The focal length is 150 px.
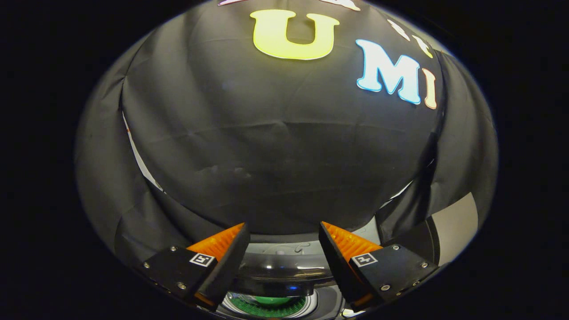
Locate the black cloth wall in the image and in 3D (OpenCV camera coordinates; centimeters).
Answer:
(275, 146), at (-4.6, -8.6, 56.5)

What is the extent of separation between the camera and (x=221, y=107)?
0.421 m

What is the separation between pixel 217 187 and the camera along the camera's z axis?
21.53 inches

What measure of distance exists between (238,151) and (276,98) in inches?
10.49

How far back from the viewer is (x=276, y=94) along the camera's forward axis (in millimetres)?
446

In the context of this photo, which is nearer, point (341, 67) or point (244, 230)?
point (244, 230)

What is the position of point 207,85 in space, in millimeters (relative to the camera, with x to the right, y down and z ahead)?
(-263, -303, 353)

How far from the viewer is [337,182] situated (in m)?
0.623

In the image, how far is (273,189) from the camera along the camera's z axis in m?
0.585

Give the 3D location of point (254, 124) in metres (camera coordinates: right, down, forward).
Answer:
(-0.120, -0.172, 0.493)

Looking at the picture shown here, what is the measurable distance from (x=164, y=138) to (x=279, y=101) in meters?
0.449

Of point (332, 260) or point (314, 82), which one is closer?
point (332, 260)

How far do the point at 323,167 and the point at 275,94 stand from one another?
1.315 ft

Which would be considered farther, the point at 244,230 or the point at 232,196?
the point at 232,196

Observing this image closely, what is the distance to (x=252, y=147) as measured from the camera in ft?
1.793

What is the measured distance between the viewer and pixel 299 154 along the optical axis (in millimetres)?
599

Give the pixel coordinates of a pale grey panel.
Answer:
(455, 226)

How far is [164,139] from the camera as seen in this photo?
374 millimetres

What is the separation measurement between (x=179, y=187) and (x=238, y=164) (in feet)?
0.963

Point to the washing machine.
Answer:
(284, 260)
